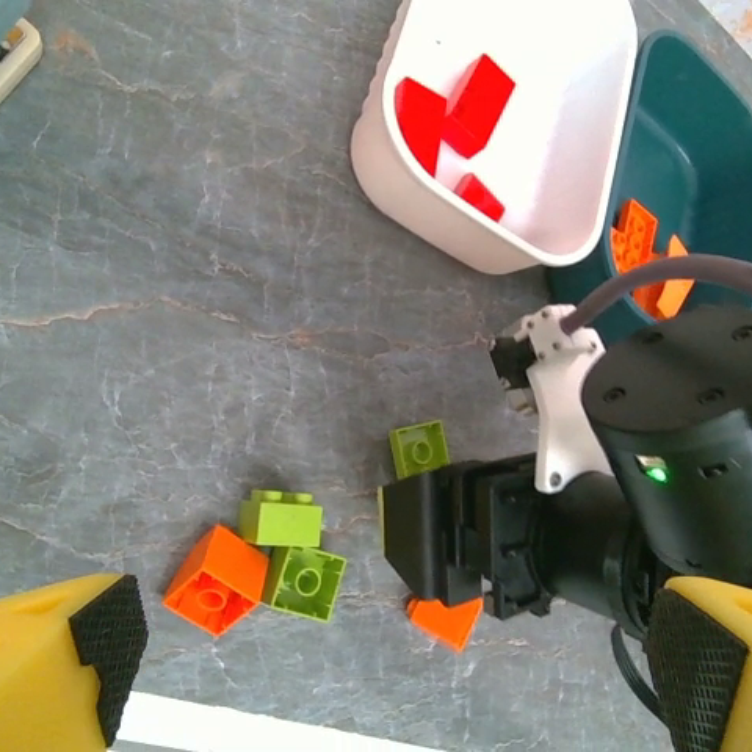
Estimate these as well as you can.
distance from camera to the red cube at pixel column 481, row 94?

40.1 centimetres

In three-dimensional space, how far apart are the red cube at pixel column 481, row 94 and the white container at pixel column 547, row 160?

7.7 centimetres

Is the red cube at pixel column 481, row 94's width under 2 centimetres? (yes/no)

no

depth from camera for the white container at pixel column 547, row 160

44.8 centimetres

